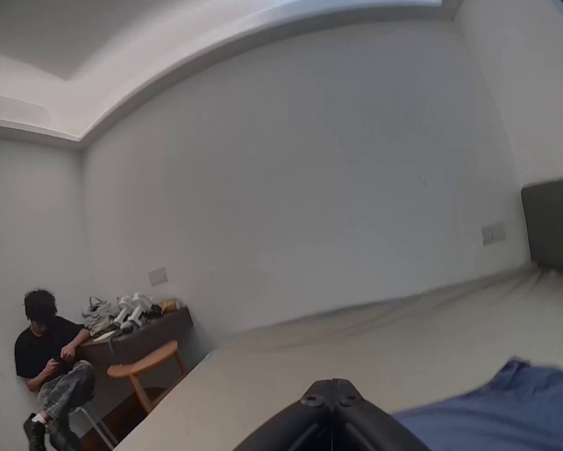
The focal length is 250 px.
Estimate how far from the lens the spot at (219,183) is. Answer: Around 1.57 metres.
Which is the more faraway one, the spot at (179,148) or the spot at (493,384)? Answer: The spot at (179,148) is further away.
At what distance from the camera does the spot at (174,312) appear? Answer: 1.51 metres.
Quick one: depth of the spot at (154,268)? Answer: 1.70 metres from the camera.
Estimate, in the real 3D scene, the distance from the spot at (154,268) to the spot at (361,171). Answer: roughly 1.52 metres
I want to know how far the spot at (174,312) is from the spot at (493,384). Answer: Roughly 1.66 metres.
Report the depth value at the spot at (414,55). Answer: About 1.28 metres.
